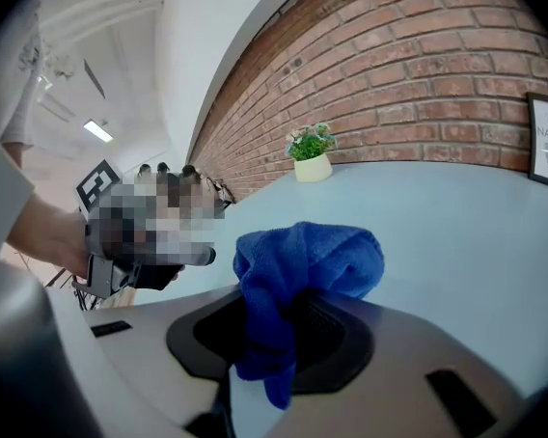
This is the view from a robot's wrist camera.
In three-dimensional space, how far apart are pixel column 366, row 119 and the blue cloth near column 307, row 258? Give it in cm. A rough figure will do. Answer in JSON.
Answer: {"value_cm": 52}
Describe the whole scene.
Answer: A blue cloth is held between gripper jaws above a pale blue-white table. A small plant in a cream pot stands on the table beside a red brick wall, with part of a framed sign at the right edge. On the left, a person's arm reaches toward a dark device that is partly pixelated, and a ceiling light is visible above.
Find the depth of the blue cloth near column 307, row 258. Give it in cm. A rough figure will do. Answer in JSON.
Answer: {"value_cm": 9}
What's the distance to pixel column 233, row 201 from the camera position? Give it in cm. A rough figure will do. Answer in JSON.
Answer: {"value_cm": 193}
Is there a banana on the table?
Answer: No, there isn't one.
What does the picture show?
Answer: A gripper holds a blue cloth over a pale table, with a potted plant near a brick wall.
